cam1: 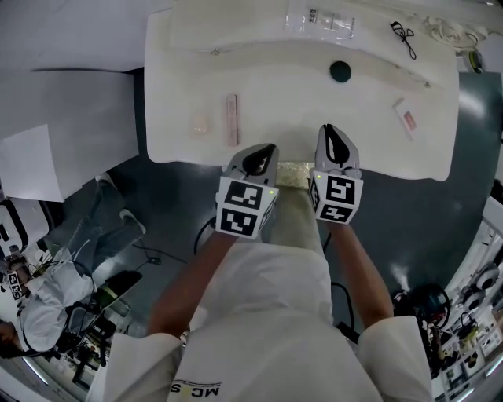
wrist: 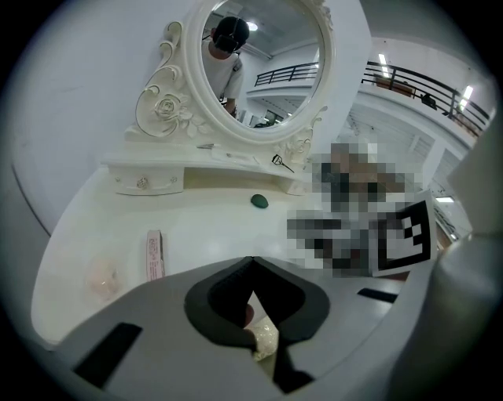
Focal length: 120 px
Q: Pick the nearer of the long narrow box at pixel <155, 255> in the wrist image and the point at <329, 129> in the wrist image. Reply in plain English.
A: Of the long narrow box at pixel <155, 255> in the wrist image and the point at <329, 129> in the wrist image, the lower depth value goes to the long narrow box at pixel <155, 255> in the wrist image.
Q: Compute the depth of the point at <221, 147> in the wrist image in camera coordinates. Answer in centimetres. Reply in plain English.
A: Measured from the camera, the point at <221, 147> in the wrist image is 35.0 cm away.
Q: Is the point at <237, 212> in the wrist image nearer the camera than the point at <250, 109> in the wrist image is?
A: yes
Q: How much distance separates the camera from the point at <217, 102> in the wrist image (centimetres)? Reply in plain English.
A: Relative to the camera, the point at <217, 102> in the wrist image sits at a depth of 25.4 cm.
